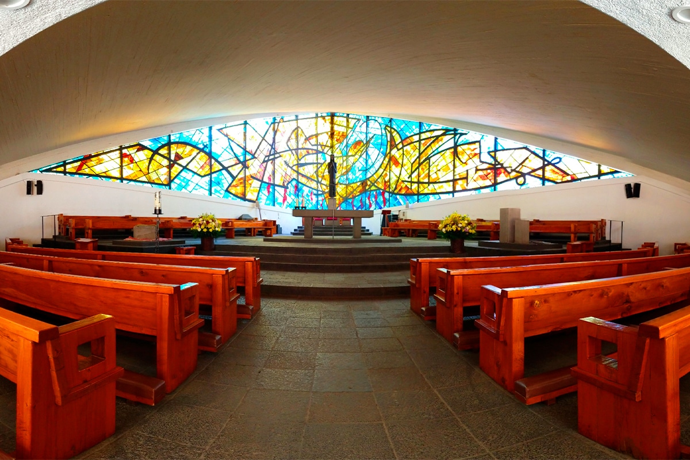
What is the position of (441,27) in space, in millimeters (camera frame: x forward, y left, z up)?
(2959, -955, 2004)

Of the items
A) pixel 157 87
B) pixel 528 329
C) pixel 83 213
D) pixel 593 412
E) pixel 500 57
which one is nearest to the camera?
pixel 593 412

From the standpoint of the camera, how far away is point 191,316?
1.78m

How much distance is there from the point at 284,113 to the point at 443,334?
37.5 feet

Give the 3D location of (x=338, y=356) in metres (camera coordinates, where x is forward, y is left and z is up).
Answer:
(1.99, 0.04, -0.85)

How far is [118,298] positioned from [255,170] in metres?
12.2

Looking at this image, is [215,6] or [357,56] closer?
[215,6]

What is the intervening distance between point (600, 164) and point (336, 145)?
10070mm

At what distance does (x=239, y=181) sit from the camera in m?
12.9

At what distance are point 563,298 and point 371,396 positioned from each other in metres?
1.22

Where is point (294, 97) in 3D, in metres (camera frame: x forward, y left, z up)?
(5.77, 0.98, 2.56)

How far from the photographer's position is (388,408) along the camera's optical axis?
1.44m

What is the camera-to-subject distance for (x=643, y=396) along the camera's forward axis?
112cm

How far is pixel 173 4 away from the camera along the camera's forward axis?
2.43 m

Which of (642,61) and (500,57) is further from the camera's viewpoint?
(500,57)

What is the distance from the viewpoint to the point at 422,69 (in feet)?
13.4

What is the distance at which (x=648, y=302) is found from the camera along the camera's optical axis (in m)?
2.09

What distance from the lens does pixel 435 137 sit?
1283cm

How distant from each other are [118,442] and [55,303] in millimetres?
1204

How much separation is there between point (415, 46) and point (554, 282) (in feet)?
9.43

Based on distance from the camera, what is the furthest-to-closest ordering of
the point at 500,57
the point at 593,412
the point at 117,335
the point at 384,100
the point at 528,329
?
the point at 384,100, the point at 500,57, the point at 117,335, the point at 528,329, the point at 593,412

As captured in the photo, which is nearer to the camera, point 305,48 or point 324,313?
point 324,313

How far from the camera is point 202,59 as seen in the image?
355cm
